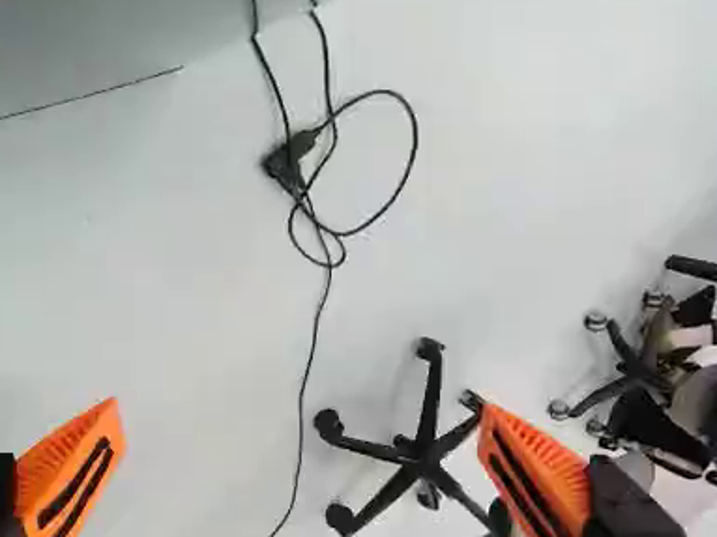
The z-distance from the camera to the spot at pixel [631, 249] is 1.86 m.
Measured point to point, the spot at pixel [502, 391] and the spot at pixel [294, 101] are 1.25 m apart.
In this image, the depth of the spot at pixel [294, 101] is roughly 0.93 m.
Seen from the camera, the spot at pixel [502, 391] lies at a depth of 1.66 m.
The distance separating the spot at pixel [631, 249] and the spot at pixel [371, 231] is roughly 1.24 m.
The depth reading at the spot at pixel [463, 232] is 1.31 m.
